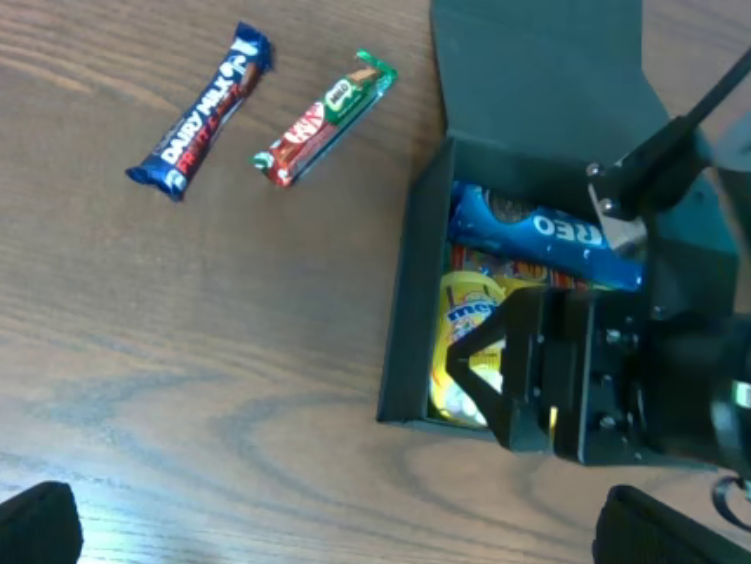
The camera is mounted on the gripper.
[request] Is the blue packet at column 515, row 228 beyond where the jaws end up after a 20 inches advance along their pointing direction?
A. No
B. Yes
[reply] A
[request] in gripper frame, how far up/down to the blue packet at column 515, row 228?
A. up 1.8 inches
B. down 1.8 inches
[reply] B
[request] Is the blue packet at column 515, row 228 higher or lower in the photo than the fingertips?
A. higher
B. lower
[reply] A
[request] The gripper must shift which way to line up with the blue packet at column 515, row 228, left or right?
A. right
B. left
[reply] A
